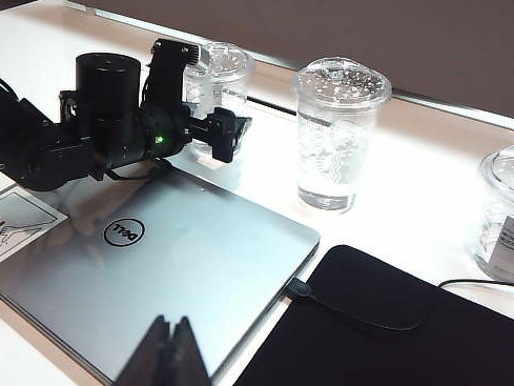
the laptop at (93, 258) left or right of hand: left
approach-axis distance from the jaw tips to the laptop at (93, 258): 27 cm
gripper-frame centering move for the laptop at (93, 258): left 12 cm, down 24 cm
